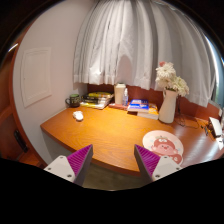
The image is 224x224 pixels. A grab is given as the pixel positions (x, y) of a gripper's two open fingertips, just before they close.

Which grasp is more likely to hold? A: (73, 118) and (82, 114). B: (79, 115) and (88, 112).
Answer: A

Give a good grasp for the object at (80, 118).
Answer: [[74, 119], [83, 115]]

